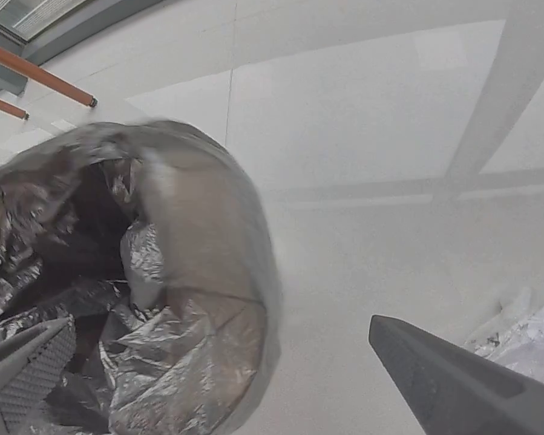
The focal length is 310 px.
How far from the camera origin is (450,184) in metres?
0.333

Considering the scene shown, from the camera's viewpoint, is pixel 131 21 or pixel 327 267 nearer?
pixel 327 267

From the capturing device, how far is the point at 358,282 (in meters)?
0.355

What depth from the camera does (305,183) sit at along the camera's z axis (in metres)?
0.392

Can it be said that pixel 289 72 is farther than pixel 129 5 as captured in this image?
No

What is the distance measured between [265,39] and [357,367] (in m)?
0.466

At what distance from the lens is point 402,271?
0.340m

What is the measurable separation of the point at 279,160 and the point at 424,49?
0.242 meters

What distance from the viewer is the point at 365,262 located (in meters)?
0.355

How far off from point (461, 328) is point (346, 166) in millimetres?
221

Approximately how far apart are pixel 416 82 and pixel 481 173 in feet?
0.442

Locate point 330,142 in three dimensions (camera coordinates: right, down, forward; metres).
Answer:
(0.075, -0.092, 0.387)

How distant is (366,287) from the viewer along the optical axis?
13.82 inches

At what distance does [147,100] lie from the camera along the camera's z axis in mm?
512

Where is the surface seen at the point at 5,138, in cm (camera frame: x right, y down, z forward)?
(-81.3, -22.3, 72.8)

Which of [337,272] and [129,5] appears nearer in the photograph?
[337,272]

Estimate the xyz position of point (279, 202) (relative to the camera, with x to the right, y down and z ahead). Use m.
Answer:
(0.010, -0.018, 0.400)

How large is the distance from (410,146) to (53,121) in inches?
29.95

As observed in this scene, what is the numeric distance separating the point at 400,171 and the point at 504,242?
139 millimetres

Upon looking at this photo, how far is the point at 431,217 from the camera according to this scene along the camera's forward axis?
0.336 metres

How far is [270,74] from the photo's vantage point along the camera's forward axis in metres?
0.431
